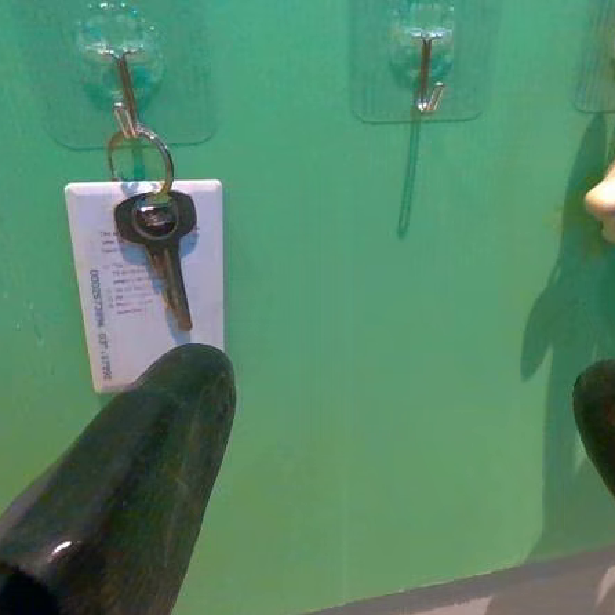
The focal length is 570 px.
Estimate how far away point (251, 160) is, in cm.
20.5
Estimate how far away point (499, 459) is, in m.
0.330
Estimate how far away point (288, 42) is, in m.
0.189
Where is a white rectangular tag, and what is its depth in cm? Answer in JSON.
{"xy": [150, 277], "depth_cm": 20.9}
